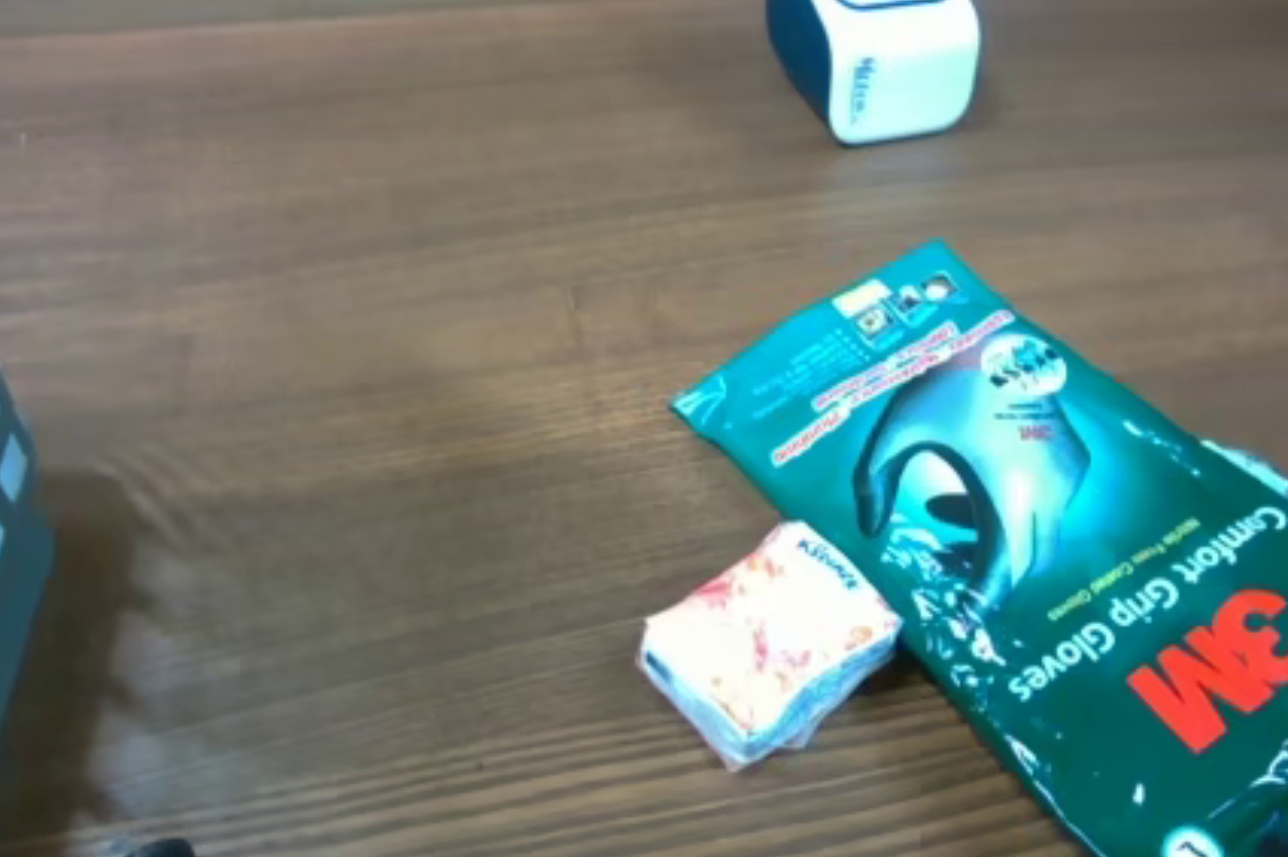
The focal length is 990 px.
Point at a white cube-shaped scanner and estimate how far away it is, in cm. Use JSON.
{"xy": [879, 53], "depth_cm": 50.4}
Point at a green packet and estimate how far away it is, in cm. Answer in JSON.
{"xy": [1195, 664], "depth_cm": 30.2}
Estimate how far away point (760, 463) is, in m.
0.382
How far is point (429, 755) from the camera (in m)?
0.313
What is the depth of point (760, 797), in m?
0.311
